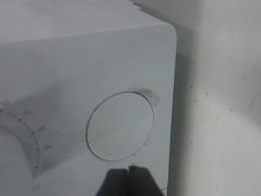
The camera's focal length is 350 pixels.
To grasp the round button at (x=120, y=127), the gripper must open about 3 centimetres.
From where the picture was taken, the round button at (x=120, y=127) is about 16 centimetres away.
